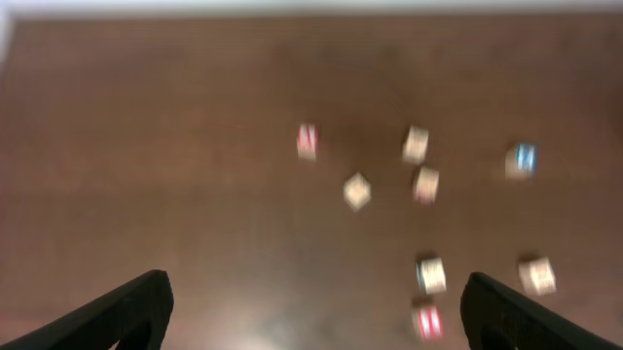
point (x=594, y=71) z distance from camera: 0.568m
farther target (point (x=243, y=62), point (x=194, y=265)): point (x=243, y=62)
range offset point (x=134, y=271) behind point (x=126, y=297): 0.406m
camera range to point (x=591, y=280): 0.477m
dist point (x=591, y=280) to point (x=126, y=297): 0.630m
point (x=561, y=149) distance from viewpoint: 0.530m
